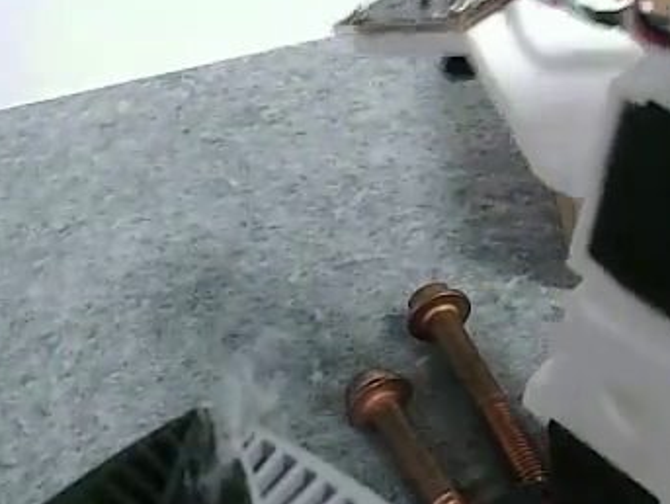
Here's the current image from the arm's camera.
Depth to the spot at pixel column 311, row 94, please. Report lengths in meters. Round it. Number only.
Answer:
0.41
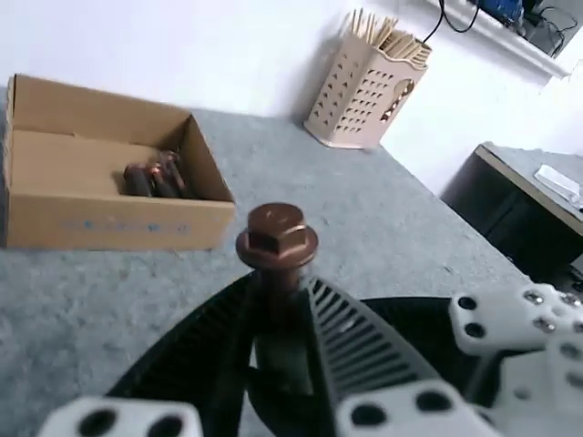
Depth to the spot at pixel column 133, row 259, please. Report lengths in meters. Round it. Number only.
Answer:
0.29
